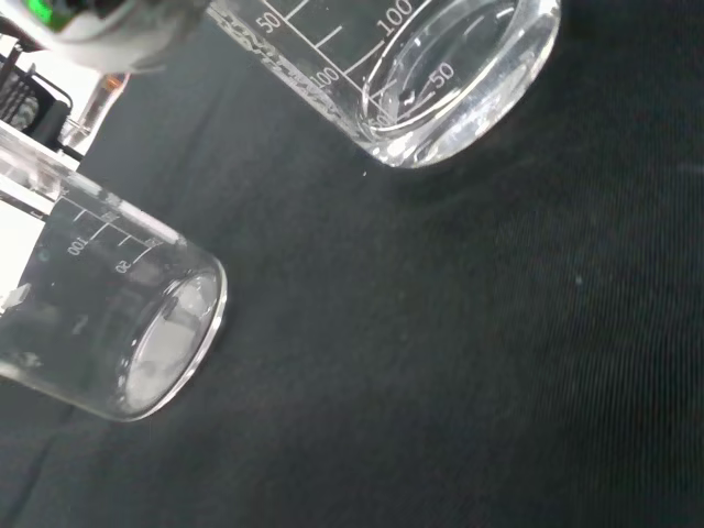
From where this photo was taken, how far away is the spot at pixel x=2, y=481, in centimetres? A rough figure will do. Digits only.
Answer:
27
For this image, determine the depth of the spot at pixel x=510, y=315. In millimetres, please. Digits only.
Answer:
125
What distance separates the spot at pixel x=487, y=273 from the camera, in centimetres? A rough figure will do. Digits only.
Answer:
14
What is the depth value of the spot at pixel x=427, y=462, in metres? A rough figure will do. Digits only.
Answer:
0.12
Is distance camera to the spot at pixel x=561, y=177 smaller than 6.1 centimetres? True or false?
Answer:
False.
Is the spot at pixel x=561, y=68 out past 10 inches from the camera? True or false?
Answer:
False.
